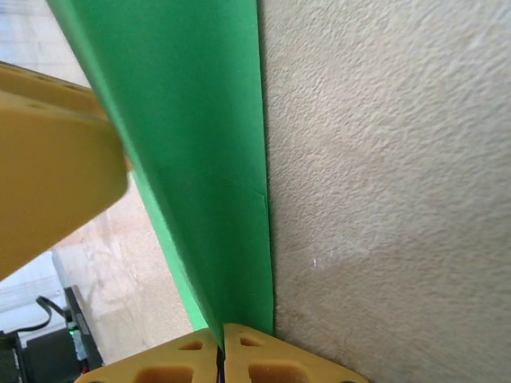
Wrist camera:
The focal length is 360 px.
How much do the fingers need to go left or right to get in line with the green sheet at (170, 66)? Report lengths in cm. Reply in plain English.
1.1 cm left to line up with the green sheet at (170, 66).

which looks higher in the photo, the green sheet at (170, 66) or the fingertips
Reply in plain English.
The green sheet at (170, 66) is higher in the photo.

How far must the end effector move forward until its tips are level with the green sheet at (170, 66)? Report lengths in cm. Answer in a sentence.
I'd say 0.5 cm.

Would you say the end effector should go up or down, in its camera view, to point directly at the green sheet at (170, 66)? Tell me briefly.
Up, in the image.

